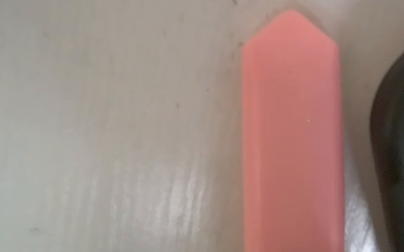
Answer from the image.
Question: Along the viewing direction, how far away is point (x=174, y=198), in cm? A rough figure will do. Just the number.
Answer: 9

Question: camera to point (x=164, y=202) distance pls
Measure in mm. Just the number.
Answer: 92

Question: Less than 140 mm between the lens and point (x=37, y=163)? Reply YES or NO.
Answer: YES

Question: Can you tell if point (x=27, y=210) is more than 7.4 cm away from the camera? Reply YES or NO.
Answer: YES

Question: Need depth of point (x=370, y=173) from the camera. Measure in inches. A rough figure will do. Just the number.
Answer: 3

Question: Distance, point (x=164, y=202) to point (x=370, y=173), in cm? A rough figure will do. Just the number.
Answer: 6

